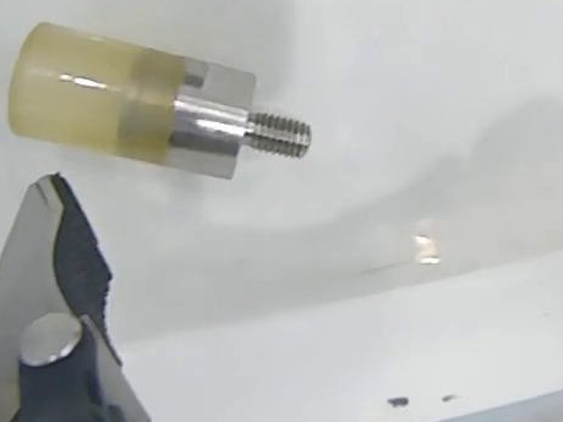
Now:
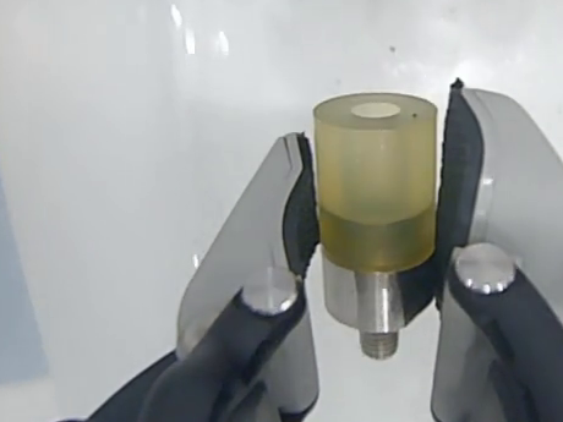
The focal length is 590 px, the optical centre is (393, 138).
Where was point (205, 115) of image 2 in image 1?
out of view
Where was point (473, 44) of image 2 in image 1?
out of view
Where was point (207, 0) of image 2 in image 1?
out of view
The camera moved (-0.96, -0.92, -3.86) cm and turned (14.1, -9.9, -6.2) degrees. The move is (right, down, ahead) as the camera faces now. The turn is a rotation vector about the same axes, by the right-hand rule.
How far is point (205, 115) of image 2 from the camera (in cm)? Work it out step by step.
In image 1: out of view, so can't triangulate
Depth: about 18.4 cm
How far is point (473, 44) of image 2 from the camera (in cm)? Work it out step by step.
In image 1: out of view, so can't triangulate
Depth: about 18.2 cm
